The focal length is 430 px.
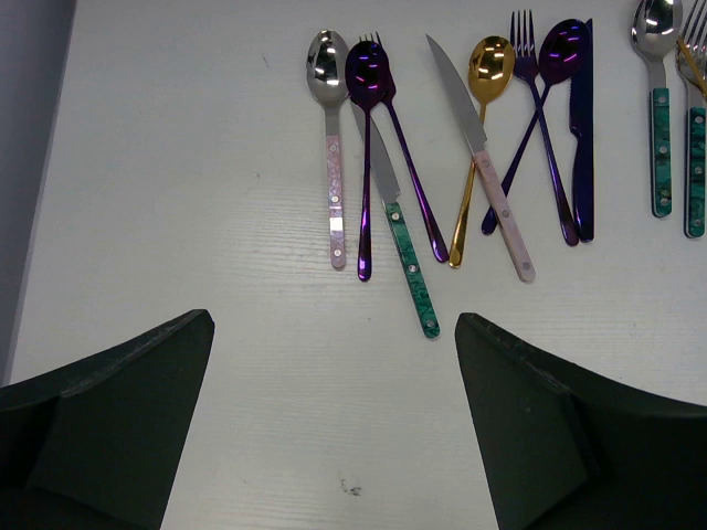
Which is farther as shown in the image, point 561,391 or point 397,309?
point 397,309

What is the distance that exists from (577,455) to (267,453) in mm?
299

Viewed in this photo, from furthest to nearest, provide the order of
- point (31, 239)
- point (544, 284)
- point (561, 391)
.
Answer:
point (31, 239) → point (544, 284) → point (561, 391)

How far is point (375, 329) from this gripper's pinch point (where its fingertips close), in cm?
20.1

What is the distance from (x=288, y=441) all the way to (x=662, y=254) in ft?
1.103

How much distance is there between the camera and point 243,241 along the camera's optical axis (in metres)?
0.366

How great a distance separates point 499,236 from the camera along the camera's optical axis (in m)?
0.358

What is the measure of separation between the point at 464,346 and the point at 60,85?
0.464m

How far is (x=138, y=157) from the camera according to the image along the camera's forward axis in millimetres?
385

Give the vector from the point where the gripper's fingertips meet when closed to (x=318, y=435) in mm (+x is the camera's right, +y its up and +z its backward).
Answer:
(-18, -109, -183)

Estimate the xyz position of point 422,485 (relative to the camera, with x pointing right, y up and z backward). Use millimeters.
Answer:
(55, -160, -322)

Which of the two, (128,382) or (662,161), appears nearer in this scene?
(128,382)

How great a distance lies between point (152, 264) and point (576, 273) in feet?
1.153

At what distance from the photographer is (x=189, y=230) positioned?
37.0cm

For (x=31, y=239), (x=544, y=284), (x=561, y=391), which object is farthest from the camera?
(x=31, y=239)

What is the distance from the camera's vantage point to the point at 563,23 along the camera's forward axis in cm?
37.3

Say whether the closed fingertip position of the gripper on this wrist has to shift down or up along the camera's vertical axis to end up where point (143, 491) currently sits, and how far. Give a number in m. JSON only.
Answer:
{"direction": "down", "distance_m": 0.036}

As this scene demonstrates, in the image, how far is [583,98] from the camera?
37.6 cm

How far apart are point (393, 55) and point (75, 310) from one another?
1.176 ft

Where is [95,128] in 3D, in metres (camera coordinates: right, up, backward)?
(-0.234, 0.132, -0.393)

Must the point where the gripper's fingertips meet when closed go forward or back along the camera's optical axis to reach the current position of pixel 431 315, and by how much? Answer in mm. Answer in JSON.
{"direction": "forward", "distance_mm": 191}

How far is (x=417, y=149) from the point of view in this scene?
14.79 inches

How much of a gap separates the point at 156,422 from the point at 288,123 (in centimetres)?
32.6

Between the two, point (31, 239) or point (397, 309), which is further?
point (31, 239)

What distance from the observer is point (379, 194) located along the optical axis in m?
0.369

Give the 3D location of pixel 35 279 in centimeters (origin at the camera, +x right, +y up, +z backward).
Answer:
(-27.0, -0.7, -36.7)

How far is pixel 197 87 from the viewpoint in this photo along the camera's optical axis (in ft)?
1.301
